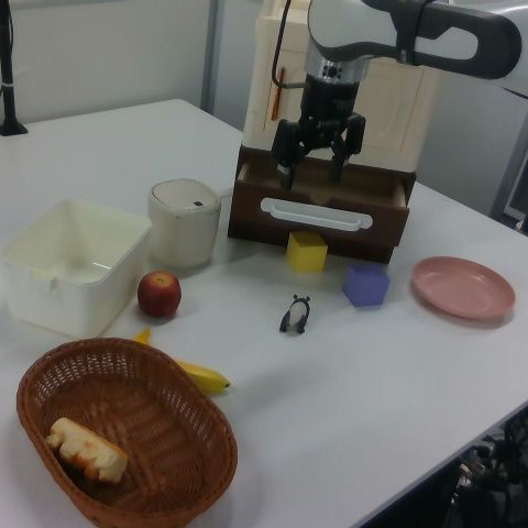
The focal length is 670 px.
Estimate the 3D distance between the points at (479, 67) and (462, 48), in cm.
2.5
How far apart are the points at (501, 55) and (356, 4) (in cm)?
16.6
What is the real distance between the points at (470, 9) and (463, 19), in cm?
1.5
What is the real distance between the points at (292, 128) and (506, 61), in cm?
33.9
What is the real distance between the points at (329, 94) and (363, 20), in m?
0.192
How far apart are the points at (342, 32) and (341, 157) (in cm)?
29.6
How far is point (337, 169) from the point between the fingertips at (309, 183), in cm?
4.8
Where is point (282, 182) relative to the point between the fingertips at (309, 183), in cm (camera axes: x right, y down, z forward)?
-4.6, 0.2, -3.3
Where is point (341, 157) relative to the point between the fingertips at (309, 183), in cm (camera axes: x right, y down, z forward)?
4.7, -3.7, -0.7
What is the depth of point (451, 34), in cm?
65.7
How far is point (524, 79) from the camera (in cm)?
64.1
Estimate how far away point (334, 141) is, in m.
0.981
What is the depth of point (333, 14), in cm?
73.9
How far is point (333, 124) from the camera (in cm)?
96.6
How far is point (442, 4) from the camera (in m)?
0.672
